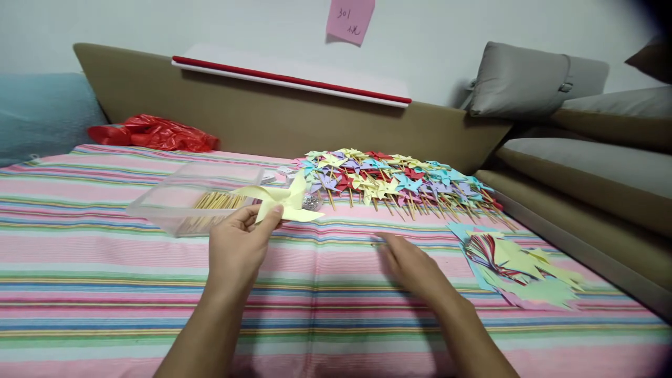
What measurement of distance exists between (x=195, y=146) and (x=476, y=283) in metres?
0.97

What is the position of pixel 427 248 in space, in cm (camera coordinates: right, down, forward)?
(23.3, 18.5, 40.0)

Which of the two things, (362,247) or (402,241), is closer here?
(402,241)

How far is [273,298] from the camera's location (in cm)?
25.5

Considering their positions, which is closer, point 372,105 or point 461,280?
point 461,280

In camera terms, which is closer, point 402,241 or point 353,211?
point 402,241

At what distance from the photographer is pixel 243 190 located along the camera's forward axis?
0.21 meters

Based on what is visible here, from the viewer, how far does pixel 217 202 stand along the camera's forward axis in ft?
1.33

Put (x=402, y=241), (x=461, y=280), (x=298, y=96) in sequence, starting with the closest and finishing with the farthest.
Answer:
(x=402, y=241), (x=461, y=280), (x=298, y=96)

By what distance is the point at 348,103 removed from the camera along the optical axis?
61.2 centimetres

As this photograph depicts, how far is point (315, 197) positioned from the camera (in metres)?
0.51

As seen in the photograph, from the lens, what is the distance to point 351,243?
0.37 metres

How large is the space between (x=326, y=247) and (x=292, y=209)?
183mm

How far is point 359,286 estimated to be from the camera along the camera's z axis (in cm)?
29.9

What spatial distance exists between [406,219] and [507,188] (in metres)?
0.46

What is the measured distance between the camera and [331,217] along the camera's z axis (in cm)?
44.6

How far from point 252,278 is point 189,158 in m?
0.64

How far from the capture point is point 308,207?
1.503 feet

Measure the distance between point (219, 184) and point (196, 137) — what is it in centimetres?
35.5

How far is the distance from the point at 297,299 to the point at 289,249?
10.6 centimetres

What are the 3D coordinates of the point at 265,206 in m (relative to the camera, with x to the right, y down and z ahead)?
(-0.086, 0.030, 0.225)

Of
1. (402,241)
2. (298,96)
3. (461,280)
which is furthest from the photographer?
(298,96)

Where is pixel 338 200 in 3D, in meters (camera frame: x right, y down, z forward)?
(0.028, 0.041, 0.507)
